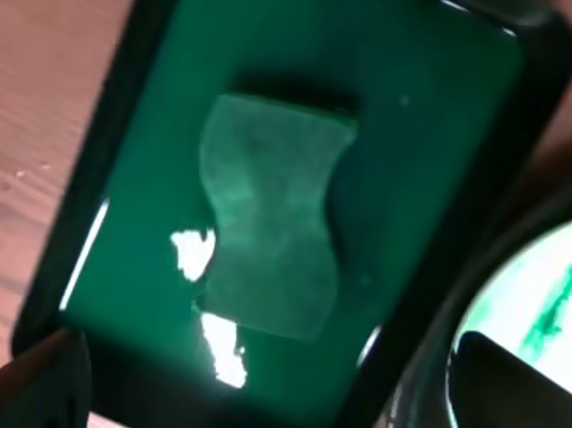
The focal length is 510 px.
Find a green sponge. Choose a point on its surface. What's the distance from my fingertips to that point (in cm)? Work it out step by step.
Where the fingertips would meet: pixel (264, 357), depth ≈ 9.5 cm
Green sponge: pixel (274, 143), depth ≈ 24.3 cm
Forward = object depth - fingertip depth = 24.3 - 9.5 = 14.8 cm
Right of the fingertips ≈ 0.4 cm
Down from the fingertips ≈ -4.9 cm
Distance = sqrt(forward^2 + right^2 + down^2) = sqrt(14.8^2 + 0.4^2 + (-4.9)^2) = 15.6 cm
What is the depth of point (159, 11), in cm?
25.9
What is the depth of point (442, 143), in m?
0.265
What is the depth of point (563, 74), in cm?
25.4
